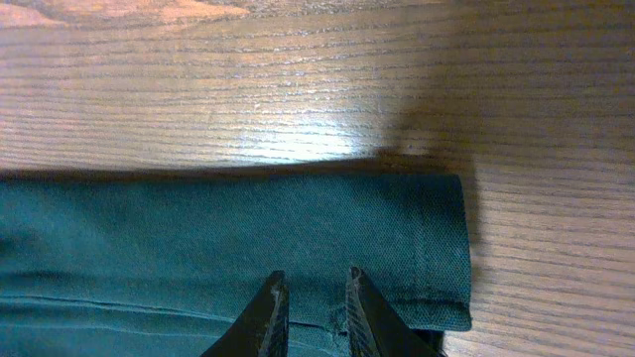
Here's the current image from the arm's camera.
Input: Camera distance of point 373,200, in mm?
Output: 129 millimetres
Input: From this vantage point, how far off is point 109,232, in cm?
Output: 16.9 centimetres
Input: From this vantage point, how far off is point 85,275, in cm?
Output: 18.1 centimetres
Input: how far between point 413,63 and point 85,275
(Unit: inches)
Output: 8.0 inches
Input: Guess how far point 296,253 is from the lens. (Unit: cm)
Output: 14.3 centimetres
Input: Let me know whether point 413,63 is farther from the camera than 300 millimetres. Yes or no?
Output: No
